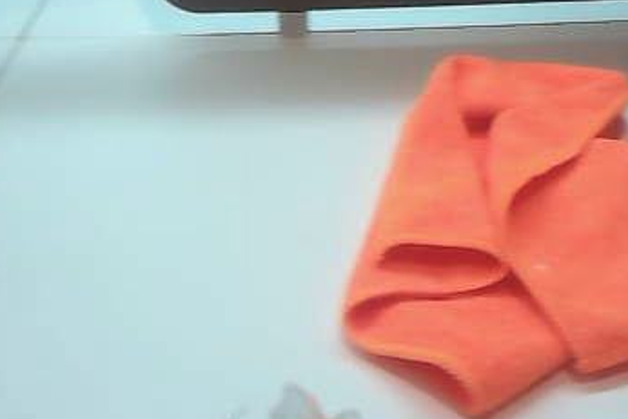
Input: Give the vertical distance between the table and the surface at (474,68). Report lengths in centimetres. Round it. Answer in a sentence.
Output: Its height is 3 centimetres.
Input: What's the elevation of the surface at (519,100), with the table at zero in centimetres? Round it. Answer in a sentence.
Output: It's 2 centimetres up.
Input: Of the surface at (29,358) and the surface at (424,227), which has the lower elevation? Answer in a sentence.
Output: The surface at (29,358) is lower.
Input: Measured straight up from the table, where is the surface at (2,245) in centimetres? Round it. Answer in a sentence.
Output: It's 0 centimetres up.
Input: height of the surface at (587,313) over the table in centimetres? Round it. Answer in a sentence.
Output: Its height is 2 centimetres.
